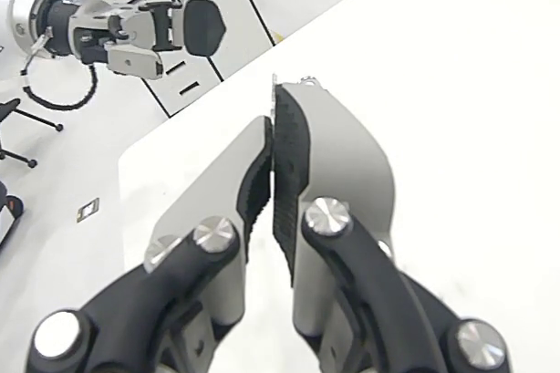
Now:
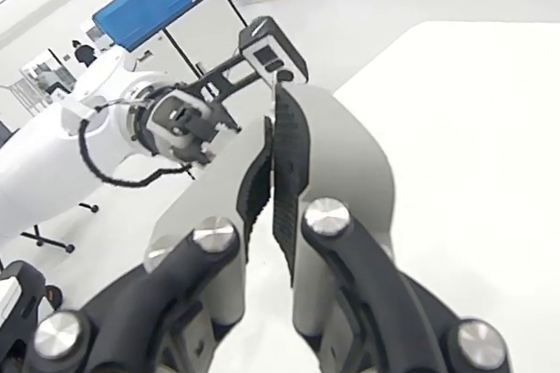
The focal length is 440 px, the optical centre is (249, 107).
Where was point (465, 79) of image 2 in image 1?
[431, 24]
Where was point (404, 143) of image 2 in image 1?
[367, 76]
